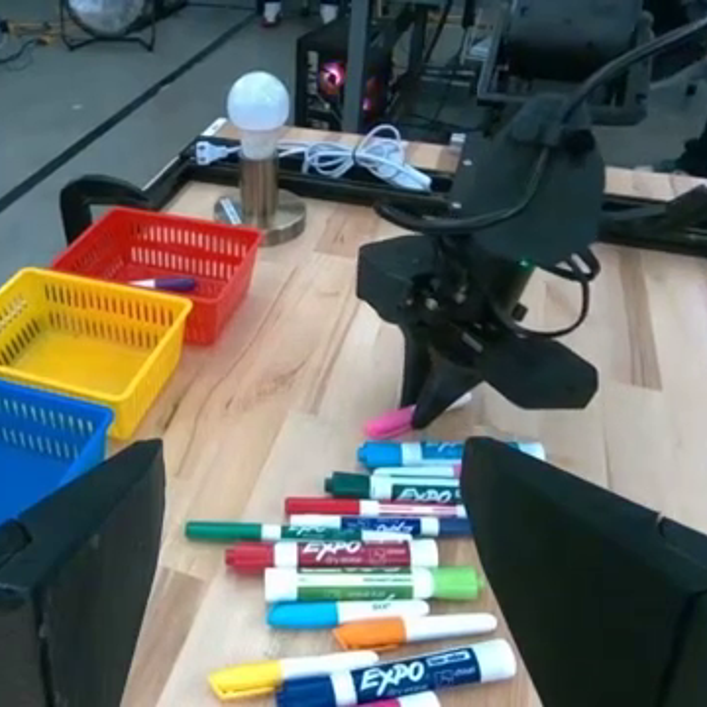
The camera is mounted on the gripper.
required gripper move to reach the orange-capped marker: Right by 5.1 cm; down by 19.5 cm; forward by 16.8 cm.
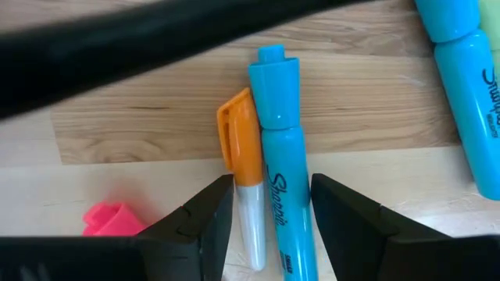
required gripper move to reach the orange-capped marker: Left by 1.5 cm; up by 3.3 cm; back by 0.5 cm.
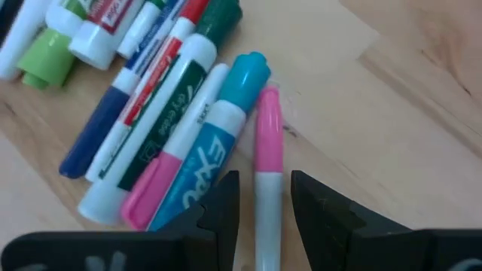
required gripper move to reach the pink-capped marker seen at (268,158): Right by 0.1 cm; up by 1.0 cm; back by 0.1 cm.
